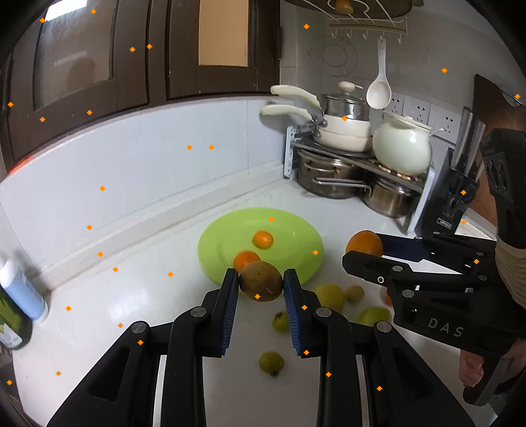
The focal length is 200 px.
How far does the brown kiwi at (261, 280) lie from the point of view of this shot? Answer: 11.4 cm
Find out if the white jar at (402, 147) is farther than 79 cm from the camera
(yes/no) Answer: no
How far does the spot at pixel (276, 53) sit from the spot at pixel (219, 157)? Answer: 39.8 cm
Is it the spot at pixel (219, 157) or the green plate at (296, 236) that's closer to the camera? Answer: the green plate at (296, 236)
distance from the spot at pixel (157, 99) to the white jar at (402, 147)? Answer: 53.9 cm
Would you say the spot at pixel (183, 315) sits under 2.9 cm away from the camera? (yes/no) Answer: no
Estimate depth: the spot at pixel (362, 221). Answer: 44.9 cm
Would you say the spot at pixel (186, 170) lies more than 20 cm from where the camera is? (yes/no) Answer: yes
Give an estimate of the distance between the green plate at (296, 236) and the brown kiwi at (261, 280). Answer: 28.1 cm
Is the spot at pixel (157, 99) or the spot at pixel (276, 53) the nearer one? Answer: the spot at pixel (157, 99)
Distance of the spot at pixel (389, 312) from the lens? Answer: 20.6 cm
